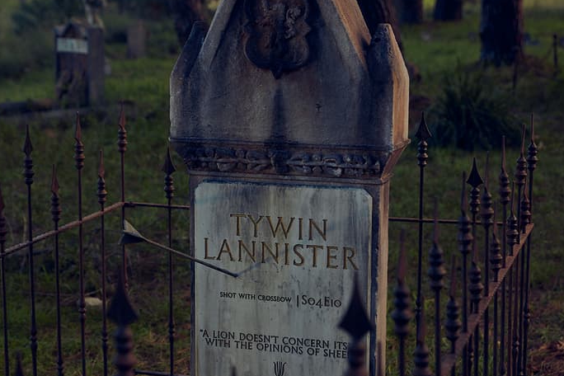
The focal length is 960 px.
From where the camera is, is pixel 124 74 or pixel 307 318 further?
pixel 124 74

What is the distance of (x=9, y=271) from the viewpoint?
658 cm

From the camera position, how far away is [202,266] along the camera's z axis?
4024mm

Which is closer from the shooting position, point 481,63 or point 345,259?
point 345,259

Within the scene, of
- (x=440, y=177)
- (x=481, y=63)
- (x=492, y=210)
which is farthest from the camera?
(x=481, y=63)

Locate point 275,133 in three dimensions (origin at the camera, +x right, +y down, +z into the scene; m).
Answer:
(-0.02, -0.21, 3.82)

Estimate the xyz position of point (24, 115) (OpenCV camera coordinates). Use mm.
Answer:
(-3157, -894, 11745)

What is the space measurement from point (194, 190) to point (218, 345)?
2.18ft

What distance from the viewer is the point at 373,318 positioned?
3812 mm

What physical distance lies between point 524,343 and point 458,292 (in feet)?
6.91

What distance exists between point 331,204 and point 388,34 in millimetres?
701

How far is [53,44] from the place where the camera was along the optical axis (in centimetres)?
1840

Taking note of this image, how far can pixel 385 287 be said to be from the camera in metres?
3.98

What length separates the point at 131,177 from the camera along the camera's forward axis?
935 cm

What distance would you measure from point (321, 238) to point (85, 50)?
9742 mm

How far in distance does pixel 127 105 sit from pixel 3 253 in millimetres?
8789

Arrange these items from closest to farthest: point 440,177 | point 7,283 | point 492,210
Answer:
point 492,210 < point 7,283 < point 440,177

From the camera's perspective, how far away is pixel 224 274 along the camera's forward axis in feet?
13.1

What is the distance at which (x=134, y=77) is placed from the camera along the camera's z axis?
655 inches

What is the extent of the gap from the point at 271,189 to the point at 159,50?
17169 millimetres

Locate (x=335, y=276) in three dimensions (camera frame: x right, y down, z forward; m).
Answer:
(0.21, 0.35, 3.84)

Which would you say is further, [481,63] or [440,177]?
[481,63]

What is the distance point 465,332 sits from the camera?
9.36ft
